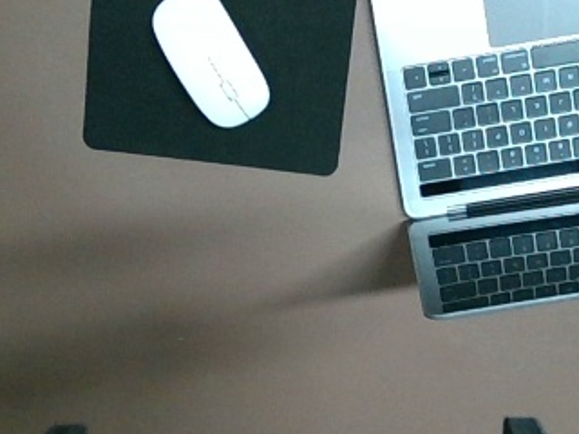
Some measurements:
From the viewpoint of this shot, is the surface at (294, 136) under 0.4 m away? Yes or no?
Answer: No.
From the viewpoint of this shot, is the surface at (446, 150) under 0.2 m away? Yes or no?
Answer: No.
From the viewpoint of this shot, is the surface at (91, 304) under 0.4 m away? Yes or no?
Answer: No.
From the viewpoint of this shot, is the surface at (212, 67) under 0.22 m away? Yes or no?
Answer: No.
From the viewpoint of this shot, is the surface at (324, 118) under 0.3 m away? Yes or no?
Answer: No.
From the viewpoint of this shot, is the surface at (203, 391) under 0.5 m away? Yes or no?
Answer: No.
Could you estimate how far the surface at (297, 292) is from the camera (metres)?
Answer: 0.581
